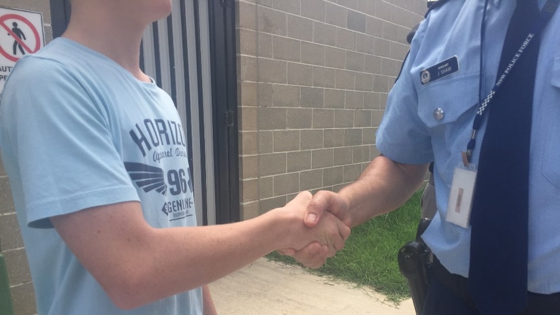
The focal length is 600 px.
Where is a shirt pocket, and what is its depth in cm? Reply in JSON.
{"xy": [449, 117], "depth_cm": 91.5}
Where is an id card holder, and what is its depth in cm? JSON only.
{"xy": [461, 195], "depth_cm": 88.7}
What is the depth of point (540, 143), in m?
0.81
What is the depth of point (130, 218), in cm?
72.5
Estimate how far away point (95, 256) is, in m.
0.71
